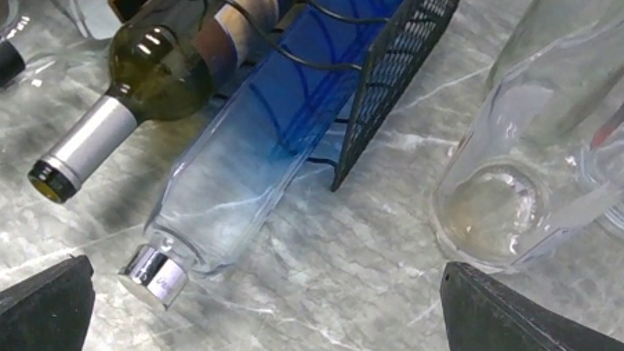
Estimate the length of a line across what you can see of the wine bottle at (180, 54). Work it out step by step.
Real size ≈ 7.0 cm
Opposite edges: (140, 14), (216, 90)
Size in the image = √((216 - 140)² + (90 - 14)²) = 107 px
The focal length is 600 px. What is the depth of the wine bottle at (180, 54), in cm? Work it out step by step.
Distance = focal length × real size / size in the image = 600 × 7.0 / 107 = 39.3 cm
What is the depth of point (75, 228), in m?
0.399
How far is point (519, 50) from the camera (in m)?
0.425
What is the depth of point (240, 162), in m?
0.350
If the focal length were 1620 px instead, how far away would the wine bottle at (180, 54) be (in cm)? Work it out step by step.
Distance = focal length × real size / size in the image = 1620 × 7.0 / 107 = 106.0 cm
